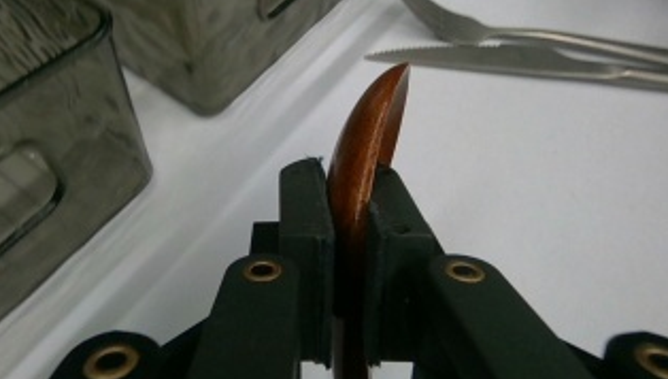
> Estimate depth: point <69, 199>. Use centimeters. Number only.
14.2
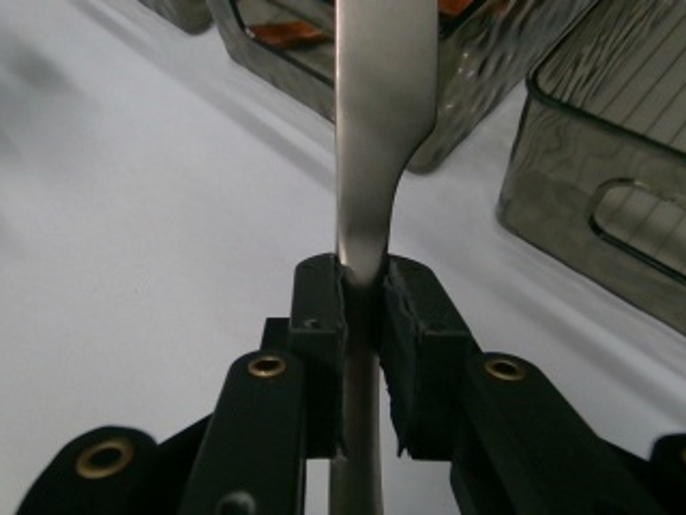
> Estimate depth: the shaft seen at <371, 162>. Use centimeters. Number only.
9.3
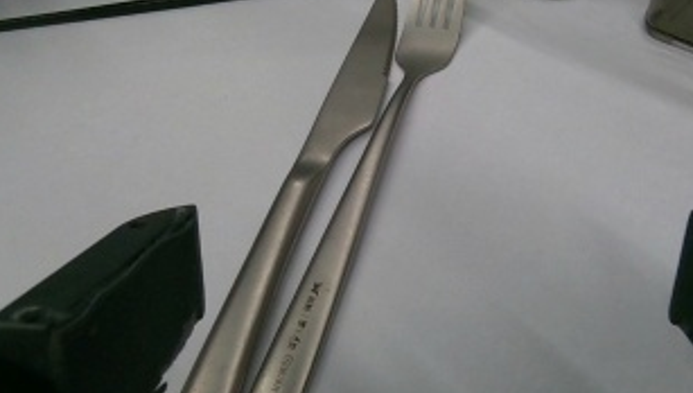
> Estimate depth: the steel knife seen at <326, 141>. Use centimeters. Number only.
17.1
